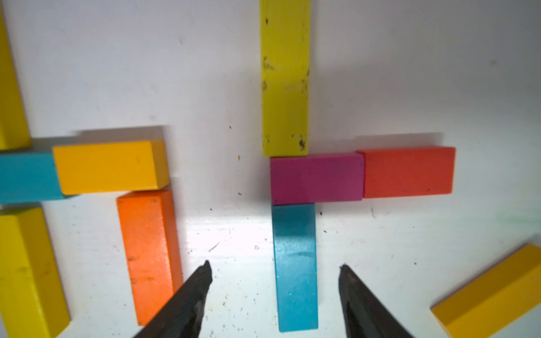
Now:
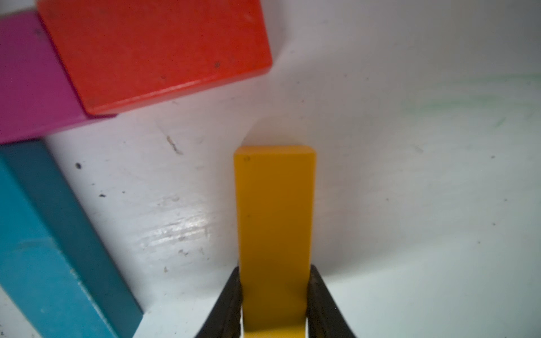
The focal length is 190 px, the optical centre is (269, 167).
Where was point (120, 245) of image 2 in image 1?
[319, 261]
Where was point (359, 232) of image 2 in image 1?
[456, 284]
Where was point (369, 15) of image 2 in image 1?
[490, 173]
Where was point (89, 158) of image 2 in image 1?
[327, 211]
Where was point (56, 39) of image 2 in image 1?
[367, 167]
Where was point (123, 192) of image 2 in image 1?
[338, 232]
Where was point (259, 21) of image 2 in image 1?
[453, 176]
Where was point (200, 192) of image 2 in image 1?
[376, 240]
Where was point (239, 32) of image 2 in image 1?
[443, 178]
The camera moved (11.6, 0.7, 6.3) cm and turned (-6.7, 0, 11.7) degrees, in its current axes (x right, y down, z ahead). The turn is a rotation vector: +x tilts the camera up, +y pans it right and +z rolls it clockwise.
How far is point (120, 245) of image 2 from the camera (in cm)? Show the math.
Match in image 1: (319, 261)
Lens distortion: small, but non-square pixels can throw off triangulation
Depth by eye ~ 8.6 cm
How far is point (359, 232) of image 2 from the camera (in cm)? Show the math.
Match in image 1: (456, 284)
Lens distortion: small, but non-square pixels can throw off triangulation
Depth by eye ~ 9.3 cm
